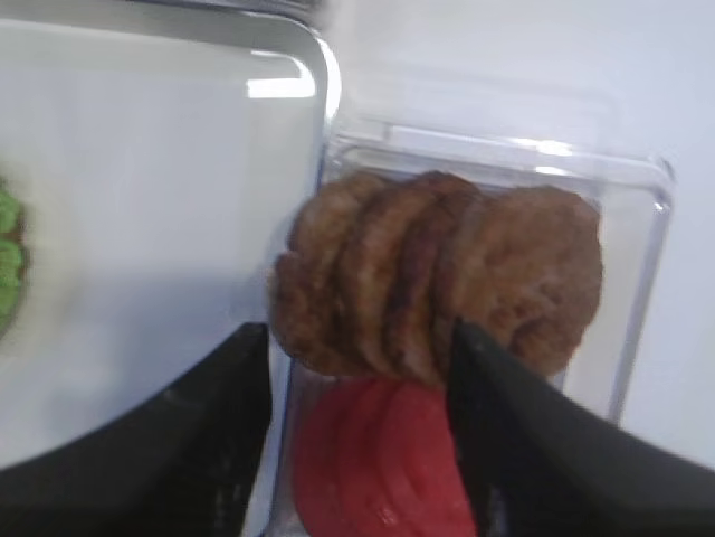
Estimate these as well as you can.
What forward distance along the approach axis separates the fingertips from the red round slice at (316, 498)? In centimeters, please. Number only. 7.3
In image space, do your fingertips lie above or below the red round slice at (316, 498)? above
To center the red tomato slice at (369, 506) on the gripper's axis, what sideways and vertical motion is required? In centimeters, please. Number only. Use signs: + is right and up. 0.4, -11.0
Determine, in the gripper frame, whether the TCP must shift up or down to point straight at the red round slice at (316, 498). down
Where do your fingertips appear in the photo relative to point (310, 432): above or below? above
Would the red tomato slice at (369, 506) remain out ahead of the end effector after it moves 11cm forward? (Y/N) N
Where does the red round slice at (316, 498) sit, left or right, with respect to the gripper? left
